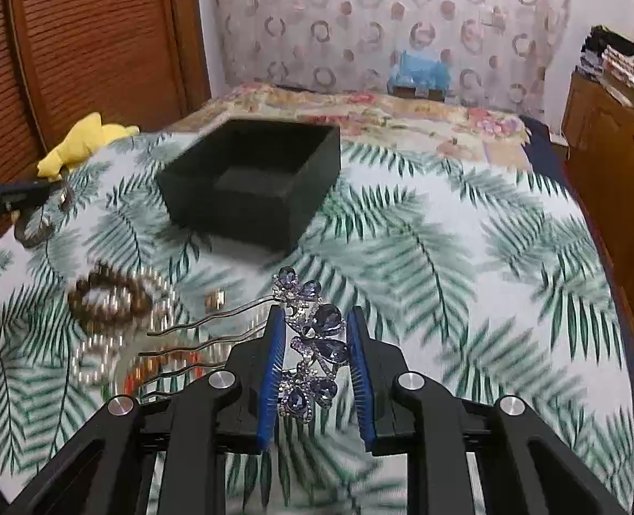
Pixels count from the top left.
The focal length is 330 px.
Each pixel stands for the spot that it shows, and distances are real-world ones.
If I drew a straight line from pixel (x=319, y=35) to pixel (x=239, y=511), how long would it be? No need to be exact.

approx. 224 centimetres

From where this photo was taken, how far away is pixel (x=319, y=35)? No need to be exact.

approx. 177 centimetres

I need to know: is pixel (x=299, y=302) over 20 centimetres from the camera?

no

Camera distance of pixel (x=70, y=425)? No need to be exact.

approx. 16 centimetres

